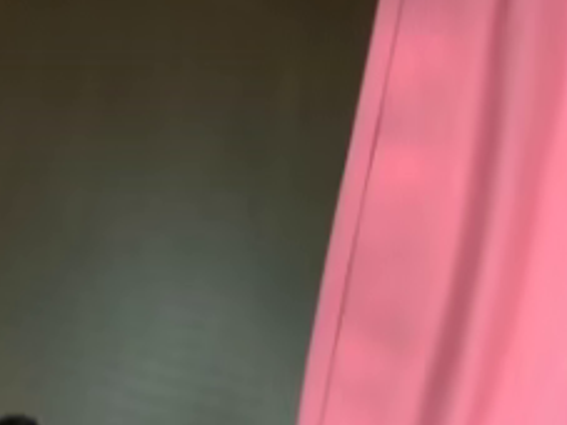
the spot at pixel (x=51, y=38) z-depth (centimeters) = 28.4
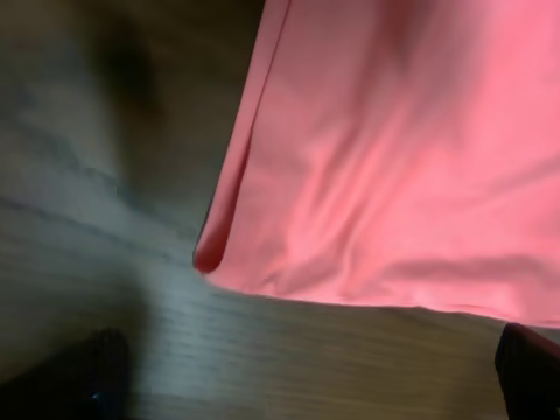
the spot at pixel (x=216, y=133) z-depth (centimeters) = 15.7
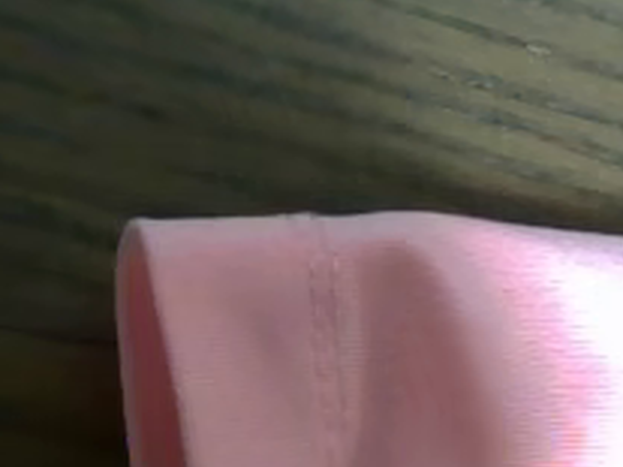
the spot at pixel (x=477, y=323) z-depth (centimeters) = 11.6
